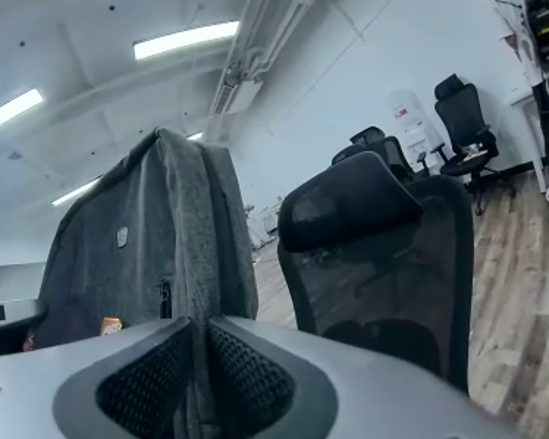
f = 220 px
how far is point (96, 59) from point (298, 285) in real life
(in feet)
approximately 10.9 ft
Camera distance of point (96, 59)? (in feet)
approximately 5.8 ft
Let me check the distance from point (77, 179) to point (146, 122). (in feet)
approximately 7.0 ft
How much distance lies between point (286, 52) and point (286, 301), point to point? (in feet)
approximately 12.0 ft
